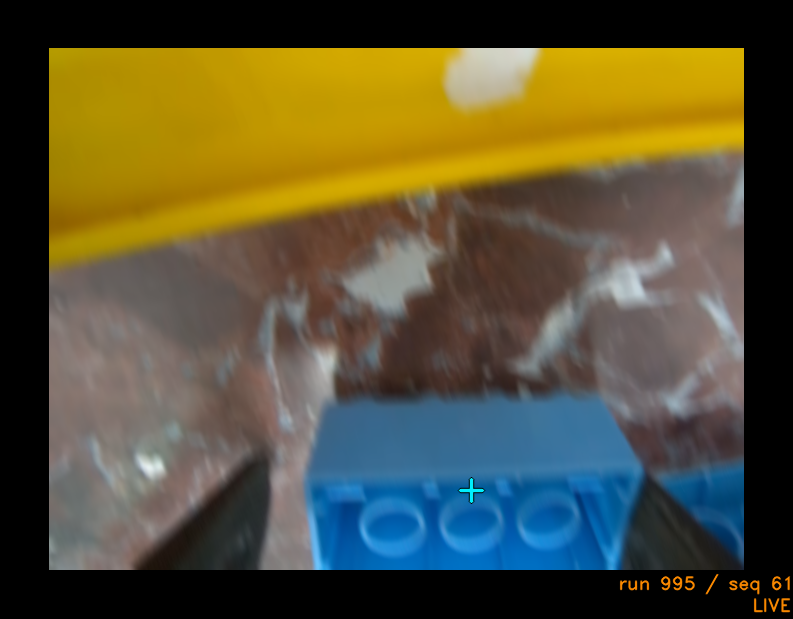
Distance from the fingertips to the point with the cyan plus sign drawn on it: 20 millimetres.
